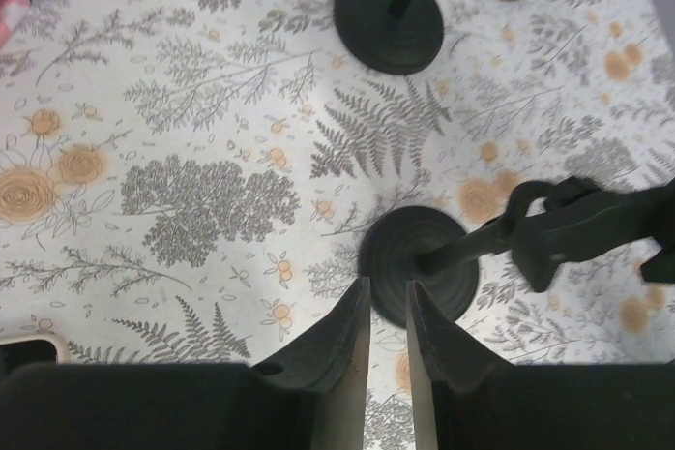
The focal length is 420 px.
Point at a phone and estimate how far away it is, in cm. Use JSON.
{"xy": [11, 352], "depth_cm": 26.3}
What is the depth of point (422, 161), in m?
0.400
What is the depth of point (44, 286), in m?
0.284
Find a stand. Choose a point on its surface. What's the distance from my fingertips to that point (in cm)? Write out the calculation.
Where the fingertips would meet: at (390, 289), depth ≈ 14.9 cm
Stand: at (390, 29), depth ≈ 39.6 cm
Forward = object depth - fingertip depth = 39.6 - 14.9 = 24.7 cm
Right of the fingertips ≈ -0.4 cm
Down from the fingertips ≈ -21.7 cm
Distance = √(forward² + right² + down²) = √(24.7² + (-0.4)² + (-21.7)²) = 32.9 cm
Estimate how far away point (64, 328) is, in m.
0.284
